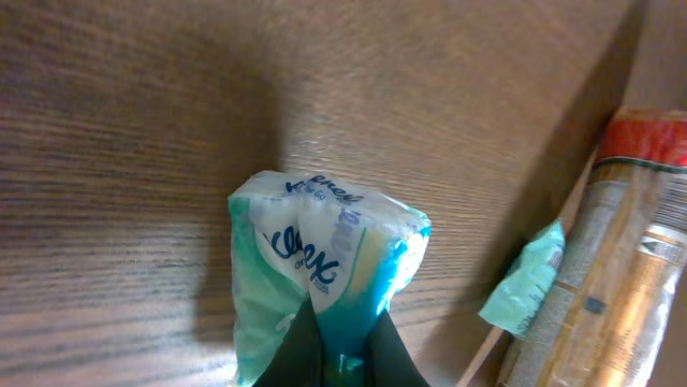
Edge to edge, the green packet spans 2.9 cm.
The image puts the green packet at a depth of 23.6 cm.
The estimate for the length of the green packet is 8.0 cm.
